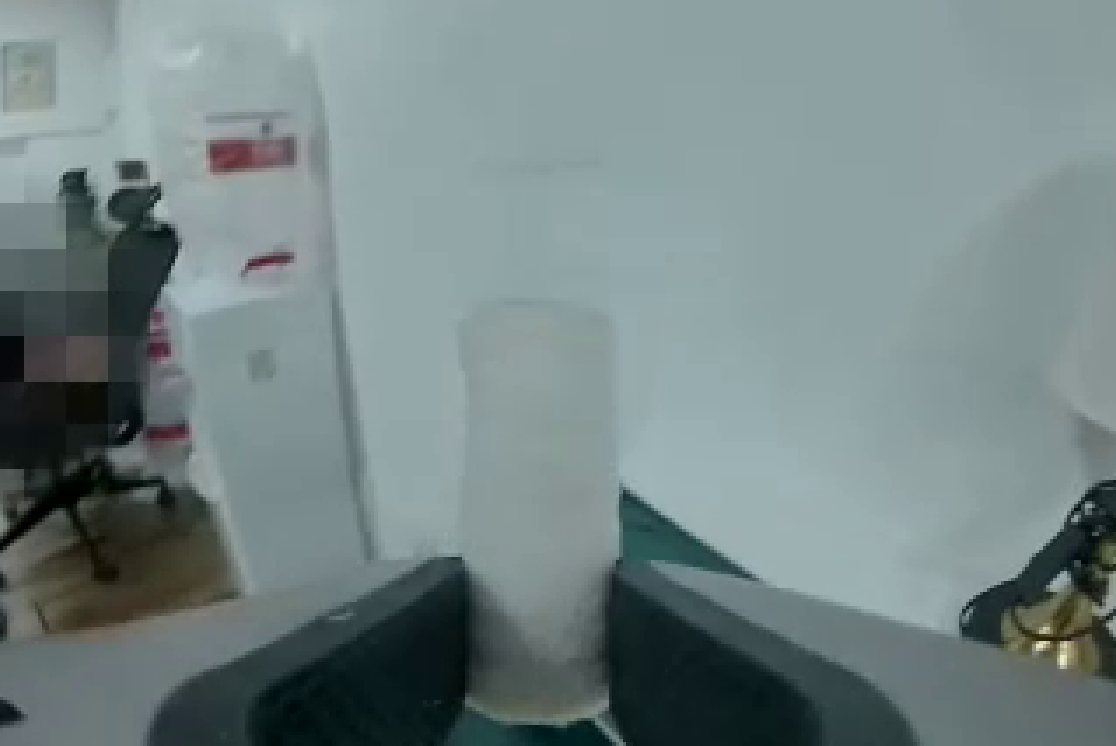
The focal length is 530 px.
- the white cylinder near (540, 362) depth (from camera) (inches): 4
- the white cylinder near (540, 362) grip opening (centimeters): 3
